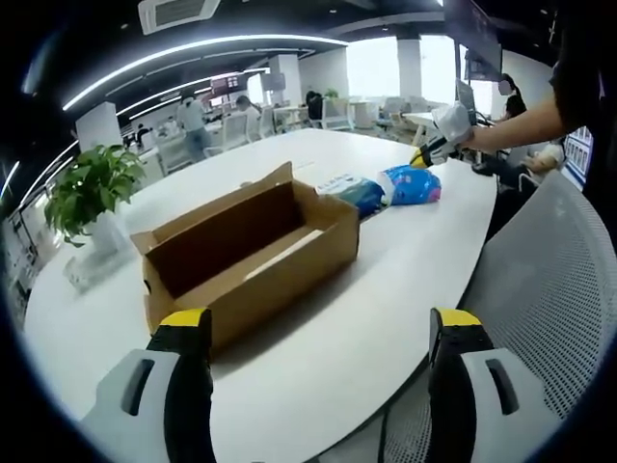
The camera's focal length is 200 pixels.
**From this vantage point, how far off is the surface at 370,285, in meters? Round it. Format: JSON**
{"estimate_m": 0.27}

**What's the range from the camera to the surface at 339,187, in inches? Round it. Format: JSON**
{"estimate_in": 15}

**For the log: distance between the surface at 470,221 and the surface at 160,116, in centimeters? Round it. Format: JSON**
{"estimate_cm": 646}

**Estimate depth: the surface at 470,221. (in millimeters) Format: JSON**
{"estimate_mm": 356}

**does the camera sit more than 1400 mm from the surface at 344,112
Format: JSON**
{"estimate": true}

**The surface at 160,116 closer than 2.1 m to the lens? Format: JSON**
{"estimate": false}

